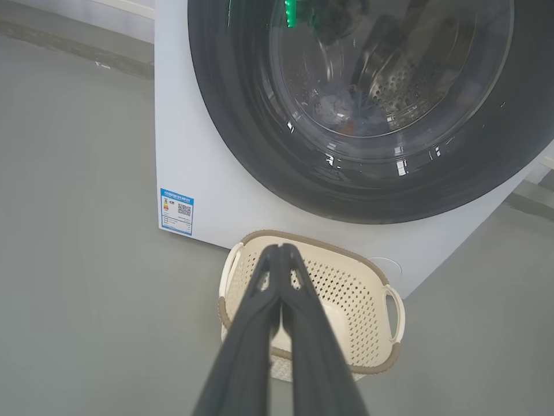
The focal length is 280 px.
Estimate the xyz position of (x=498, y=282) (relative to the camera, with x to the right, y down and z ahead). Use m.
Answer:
(0.637, 0.216, 0.784)

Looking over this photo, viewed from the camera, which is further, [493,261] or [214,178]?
[493,261]

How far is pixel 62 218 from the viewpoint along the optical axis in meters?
0.596

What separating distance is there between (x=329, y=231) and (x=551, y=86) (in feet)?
1.225

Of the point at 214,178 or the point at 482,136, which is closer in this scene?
the point at 482,136

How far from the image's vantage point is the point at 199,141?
460 mm

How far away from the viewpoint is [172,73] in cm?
40.3

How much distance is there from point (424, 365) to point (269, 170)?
0.483 m

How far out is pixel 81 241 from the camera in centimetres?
56.6

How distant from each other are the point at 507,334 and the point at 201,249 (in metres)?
0.747

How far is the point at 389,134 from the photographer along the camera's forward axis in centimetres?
42.4

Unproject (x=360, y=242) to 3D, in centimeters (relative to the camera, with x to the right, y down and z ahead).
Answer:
(16.4, 6.9, 55.2)

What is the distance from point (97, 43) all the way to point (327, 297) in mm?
1138

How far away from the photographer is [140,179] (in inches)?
28.76

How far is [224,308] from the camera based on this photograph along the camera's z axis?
1.313 feet

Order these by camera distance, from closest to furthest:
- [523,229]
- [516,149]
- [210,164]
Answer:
[516,149]
[210,164]
[523,229]

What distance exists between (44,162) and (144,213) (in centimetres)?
29.7

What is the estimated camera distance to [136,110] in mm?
921

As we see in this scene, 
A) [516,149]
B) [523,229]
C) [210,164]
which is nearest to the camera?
[516,149]

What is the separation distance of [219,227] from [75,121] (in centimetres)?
60.8

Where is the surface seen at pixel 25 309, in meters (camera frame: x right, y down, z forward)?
(-0.400, 0.161, 0.452)

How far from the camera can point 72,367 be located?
1.358ft

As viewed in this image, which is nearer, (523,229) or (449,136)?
(449,136)
